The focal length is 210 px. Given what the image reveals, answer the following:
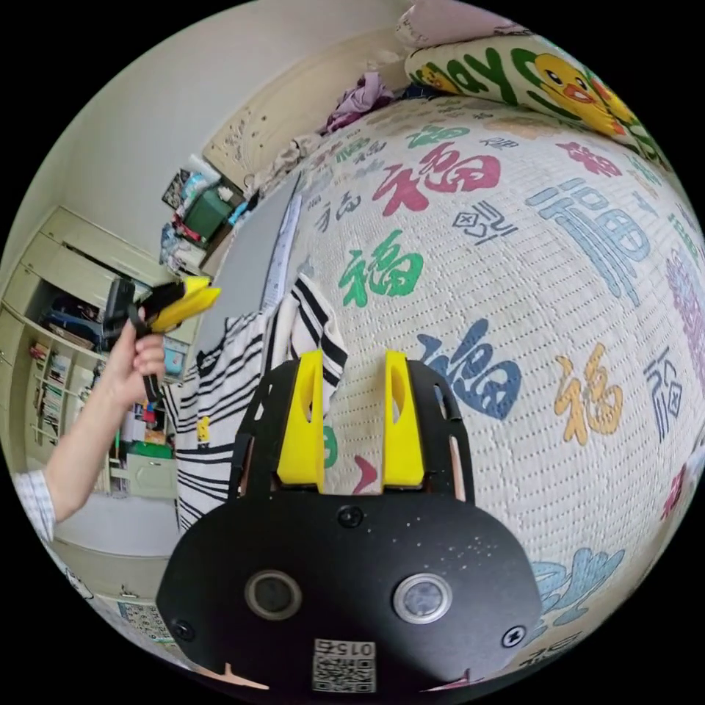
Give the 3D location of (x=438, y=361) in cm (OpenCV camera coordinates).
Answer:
(6.6, 0.4, 15.2)

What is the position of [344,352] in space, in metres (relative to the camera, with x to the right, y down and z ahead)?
(-0.009, -0.004, 0.203)

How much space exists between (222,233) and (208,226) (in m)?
0.195

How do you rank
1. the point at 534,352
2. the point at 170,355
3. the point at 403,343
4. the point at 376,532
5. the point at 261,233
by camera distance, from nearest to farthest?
1. the point at 376,532
2. the point at 534,352
3. the point at 403,343
4. the point at 261,233
5. the point at 170,355

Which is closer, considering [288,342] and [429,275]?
[429,275]

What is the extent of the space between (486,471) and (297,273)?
1.174ft

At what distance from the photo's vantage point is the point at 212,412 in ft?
1.066

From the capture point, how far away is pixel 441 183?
207 mm

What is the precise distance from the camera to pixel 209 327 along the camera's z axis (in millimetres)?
512

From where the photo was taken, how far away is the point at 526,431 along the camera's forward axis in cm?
10.2

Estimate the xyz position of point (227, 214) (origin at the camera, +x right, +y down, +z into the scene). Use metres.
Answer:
(-0.956, -1.075, 1.169)

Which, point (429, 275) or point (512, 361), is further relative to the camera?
point (429, 275)

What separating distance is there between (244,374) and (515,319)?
0.337 metres

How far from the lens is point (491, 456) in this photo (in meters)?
0.110

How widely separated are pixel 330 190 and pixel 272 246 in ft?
0.638

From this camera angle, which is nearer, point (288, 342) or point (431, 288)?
point (431, 288)

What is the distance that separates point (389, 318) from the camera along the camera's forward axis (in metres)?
0.190

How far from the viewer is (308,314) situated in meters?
0.252

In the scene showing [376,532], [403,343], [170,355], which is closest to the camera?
[376,532]

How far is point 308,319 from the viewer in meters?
0.250

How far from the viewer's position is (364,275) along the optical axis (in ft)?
0.744

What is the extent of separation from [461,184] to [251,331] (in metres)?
0.379

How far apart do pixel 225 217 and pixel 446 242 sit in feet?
5.678
